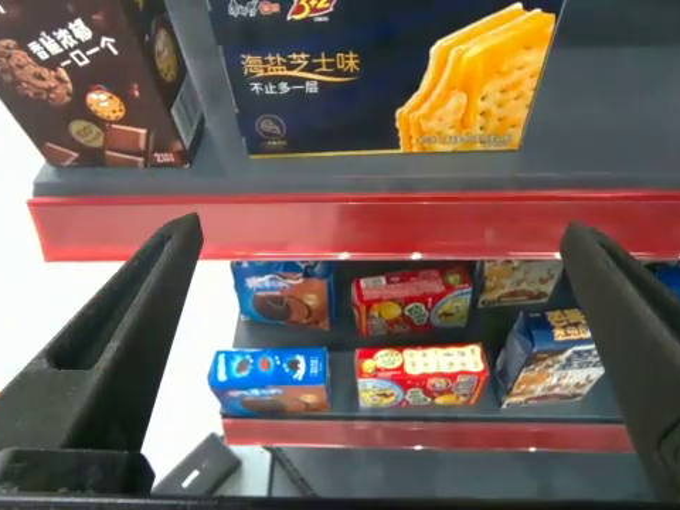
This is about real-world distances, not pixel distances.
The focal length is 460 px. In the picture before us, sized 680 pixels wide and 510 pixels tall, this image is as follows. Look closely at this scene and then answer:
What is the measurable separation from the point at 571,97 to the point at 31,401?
1.000 feet

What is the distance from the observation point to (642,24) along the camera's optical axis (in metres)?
0.329

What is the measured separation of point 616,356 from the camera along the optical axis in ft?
0.323

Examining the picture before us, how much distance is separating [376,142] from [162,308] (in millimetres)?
179

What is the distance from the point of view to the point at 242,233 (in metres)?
0.260

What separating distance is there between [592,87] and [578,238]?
22.2 centimetres

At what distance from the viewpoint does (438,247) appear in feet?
0.842

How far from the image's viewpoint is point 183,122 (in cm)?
25.1

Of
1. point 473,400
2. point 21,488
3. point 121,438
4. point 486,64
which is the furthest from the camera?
point 473,400

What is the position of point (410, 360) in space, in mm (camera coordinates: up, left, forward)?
(-114, -76, 502)

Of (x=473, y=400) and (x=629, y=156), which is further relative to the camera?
(x=473, y=400)

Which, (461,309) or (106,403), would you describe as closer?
(106,403)

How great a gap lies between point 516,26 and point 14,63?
0.231m

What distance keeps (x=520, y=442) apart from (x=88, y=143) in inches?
20.59

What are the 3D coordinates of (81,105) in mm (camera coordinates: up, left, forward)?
(75, 129, 233)

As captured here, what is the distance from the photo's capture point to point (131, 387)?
0.086 m

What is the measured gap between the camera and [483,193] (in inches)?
9.53

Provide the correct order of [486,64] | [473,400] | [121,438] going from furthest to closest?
[473,400]
[486,64]
[121,438]

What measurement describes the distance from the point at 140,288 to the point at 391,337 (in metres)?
0.524

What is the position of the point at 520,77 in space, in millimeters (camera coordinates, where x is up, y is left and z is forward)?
(86, -87, 224)

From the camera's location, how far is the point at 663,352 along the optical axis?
8.3 cm

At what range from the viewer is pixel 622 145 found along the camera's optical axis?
0.832 feet
